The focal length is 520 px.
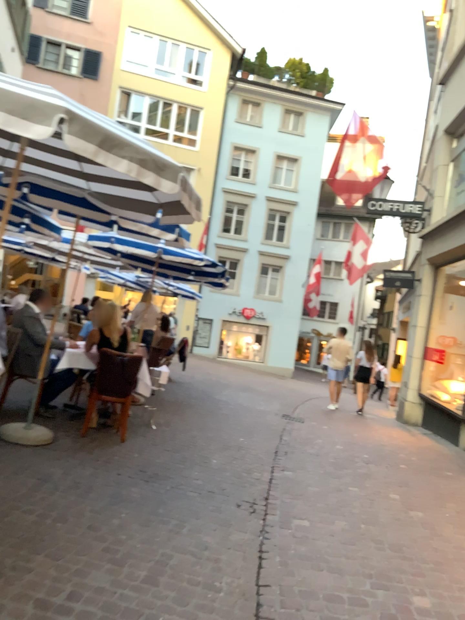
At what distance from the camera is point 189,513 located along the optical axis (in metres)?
3.56

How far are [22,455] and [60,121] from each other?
3.05m

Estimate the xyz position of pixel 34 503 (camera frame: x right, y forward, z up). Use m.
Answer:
(-1.24, 3.25, -1.26)

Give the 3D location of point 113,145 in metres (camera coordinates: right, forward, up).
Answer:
(-0.48, 2.11, 0.64)

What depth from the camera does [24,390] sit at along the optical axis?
4668 millimetres

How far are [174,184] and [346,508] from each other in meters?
3.04

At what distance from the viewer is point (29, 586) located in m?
2.36

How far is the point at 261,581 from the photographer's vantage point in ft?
9.26

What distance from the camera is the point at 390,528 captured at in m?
3.82

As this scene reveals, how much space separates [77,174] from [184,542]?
8.22ft

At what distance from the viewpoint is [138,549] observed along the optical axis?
2.90 metres

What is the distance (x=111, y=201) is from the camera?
3.69 m

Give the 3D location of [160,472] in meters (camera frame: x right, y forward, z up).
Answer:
(-0.59, 4.28, -1.40)

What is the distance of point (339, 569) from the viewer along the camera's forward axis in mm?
3064

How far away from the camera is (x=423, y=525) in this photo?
156 inches

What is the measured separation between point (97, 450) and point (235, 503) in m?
1.39
